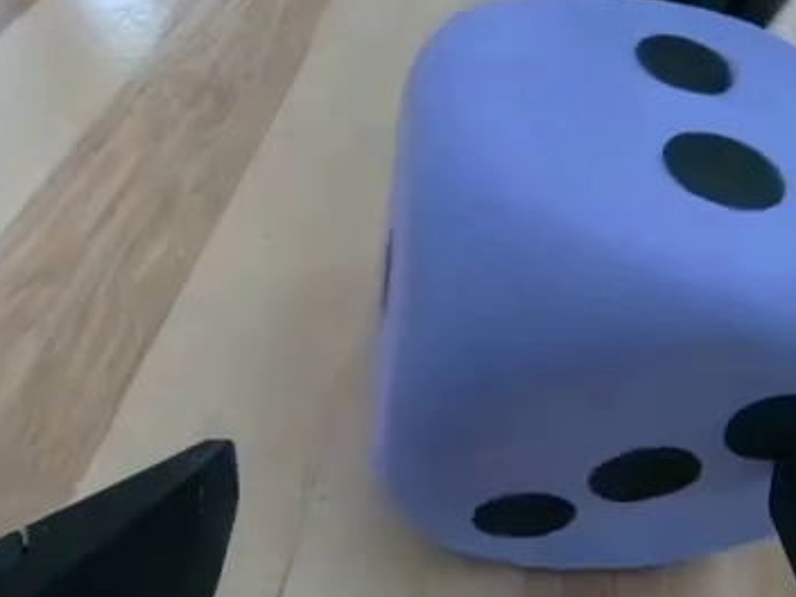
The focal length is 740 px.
how far r the fingers from the die at (668, 265)
[1] 2.7 centimetres
[2] 8.2 centimetres
[3] 3.9 centimetres
[4] 5.7 centimetres
3
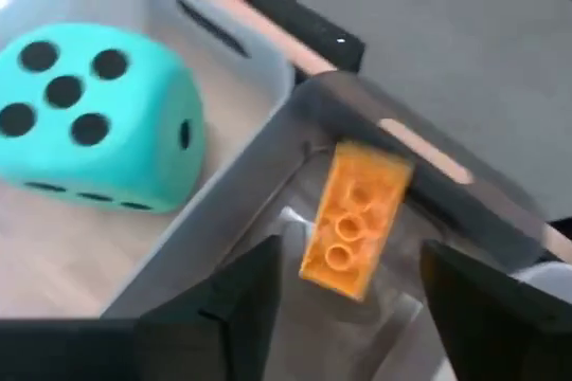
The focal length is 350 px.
how far r the fingers from the teal die at (92, 130)
[1] 6.0 centimetres
[2] 12.7 centimetres
2
